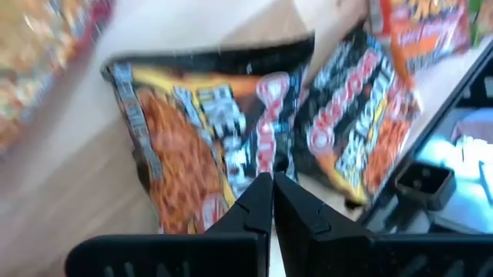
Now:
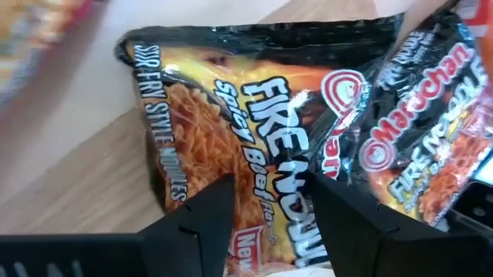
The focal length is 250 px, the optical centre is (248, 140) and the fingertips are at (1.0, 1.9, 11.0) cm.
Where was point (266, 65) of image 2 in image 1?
[214, 76]
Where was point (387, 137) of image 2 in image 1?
[326, 124]
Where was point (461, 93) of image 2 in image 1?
[379, 87]
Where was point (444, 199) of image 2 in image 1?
[383, 172]
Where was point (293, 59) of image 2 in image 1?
[234, 71]
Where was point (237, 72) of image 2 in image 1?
[192, 82]
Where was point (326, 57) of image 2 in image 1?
[261, 68]
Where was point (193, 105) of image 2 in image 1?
[159, 105]
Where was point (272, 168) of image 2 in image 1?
[219, 146]
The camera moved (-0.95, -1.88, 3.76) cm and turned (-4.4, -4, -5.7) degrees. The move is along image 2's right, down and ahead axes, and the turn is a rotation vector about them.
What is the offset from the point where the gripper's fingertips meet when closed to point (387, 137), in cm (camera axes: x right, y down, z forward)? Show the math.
In image 1: (326, 124)
Lens distortion: small
With the camera's turn undone = (326, 124) rotated by (4.4, 4, 5.7) degrees = (348, 113)
Shift in x = 348 - 387 = -39 px
Pixels from centre = 348 - 248 = 100 px
Depth = (focal length · move right - pixels from centre · move ahead) / shift = (250 · (-0.95) - 100 · 3.76) / (-39) = (-237.5 - 376) / (-39) = -613.5 / (-39) = 15.7 cm
Right of the camera = (x - centre x) · depth / focal length = (387 - 248) · 15.7 / 250 = 8.7 cm
Down from the camera = (y - centre y) · depth / focal length = (137 - 140) · 15.7 / 250 = -0.2 cm
From the fingertips = (right, down, depth) - fingertips = (8.7, -0.2, 15.7) - (1.0, 1.9, 11.0) = (7.7, -2.1, 4.7) cm
Is that point where the fingertips would close? no
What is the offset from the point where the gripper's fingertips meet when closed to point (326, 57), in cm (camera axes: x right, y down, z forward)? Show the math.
In image 1: (261, 68)
Lens distortion: small
With the camera's turn undone = (261, 68) rotated by (4.4, 4, 5.7) degrees = (287, 49)
Shift in x = 287 - 326 = -39 px
Pixels from centre = 287 - 248 = 39 px
Depth = (focal length · move right - pixels from centre · move ahead) / shift = (250 · (-0.95) - 39 · 3.76) / (-39) = (-237.5 - 146.64) / (-39) = -384.14 / (-39) = 9.8 cm
Right of the camera = (x - centre x) · depth / focal length = (326 - 248) · 9.8 / 250 = 3.1 cm
Down from the camera = (y - centre y) · depth / focal length = (57 - 140) · 9.8 / 250 = -3.3 cm
From the fingertips = (right, down, depth) - fingertips = (3.1, -3.3, 9.8) - (1.0, 1.9, 11.0) = (2.1, -5.2, -1.2) cm
Is that point where the fingertips would close? no
